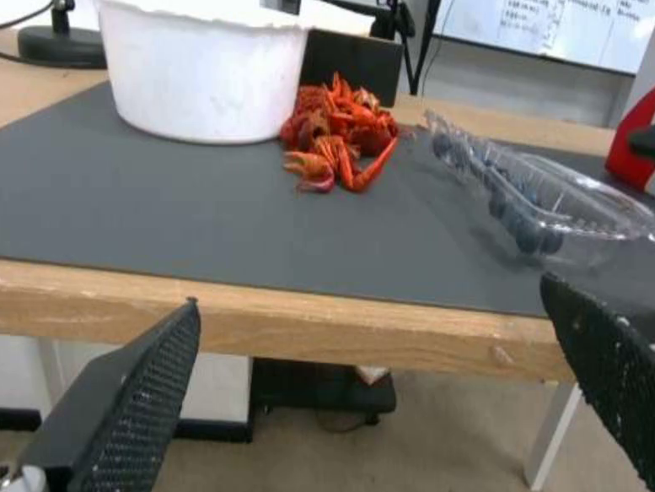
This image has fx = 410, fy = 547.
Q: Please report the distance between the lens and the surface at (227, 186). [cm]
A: It's about 34.0 centimeters away.
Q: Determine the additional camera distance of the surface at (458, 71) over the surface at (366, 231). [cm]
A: Around 238.0 centimeters deeper.
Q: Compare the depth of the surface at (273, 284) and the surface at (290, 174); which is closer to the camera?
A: That's the surface at (273, 284).
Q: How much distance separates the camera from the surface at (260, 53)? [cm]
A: The surface at (260, 53) sits about 39.3 centimeters away.
